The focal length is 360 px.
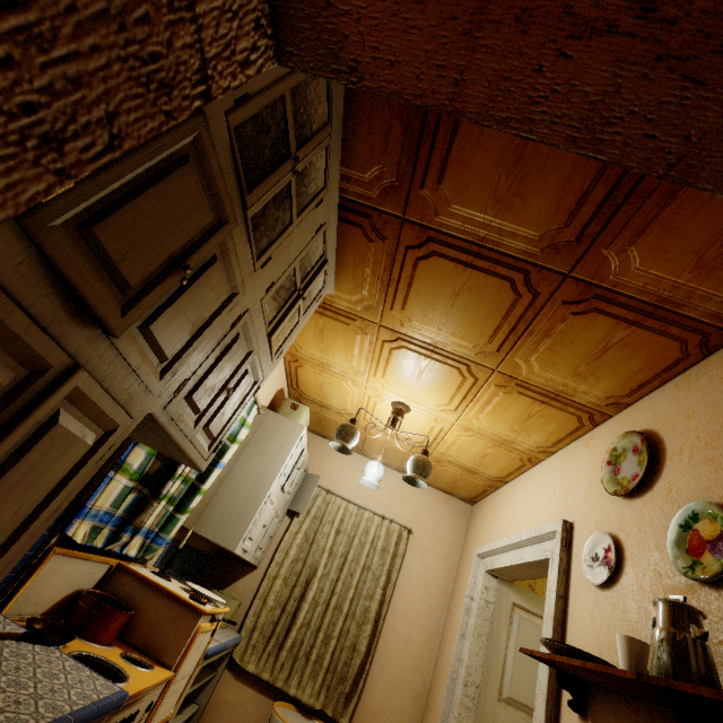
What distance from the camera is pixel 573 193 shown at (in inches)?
56.6

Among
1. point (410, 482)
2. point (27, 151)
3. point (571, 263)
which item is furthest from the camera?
point (410, 482)

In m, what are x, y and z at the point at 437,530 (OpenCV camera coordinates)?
(0.88, 1.95, 4.16)

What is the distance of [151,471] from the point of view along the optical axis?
6.66ft

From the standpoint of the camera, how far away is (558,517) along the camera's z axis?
2.43 metres

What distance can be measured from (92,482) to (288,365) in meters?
1.99

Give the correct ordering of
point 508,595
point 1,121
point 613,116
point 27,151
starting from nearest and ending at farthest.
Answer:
point 1,121
point 27,151
point 613,116
point 508,595

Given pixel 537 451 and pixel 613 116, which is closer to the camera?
pixel 613 116

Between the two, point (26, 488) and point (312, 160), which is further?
point (312, 160)

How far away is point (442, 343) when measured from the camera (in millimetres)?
2408

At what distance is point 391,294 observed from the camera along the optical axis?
225cm

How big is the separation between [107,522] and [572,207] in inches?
101

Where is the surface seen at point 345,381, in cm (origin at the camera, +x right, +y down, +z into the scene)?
(-15, 18, 331)

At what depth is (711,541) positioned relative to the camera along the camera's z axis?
134 centimetres

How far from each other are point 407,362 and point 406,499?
2.31m

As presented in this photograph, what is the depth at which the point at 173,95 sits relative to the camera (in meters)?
0.56

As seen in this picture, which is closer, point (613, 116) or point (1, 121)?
point (1, 121)

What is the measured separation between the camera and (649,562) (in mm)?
1589

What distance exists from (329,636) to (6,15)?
432 cm

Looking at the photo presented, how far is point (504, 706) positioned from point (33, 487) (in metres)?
3.51

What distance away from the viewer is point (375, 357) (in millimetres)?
2832

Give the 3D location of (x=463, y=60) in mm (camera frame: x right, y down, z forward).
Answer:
(178, -525, 630)

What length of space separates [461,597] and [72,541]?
329 cm
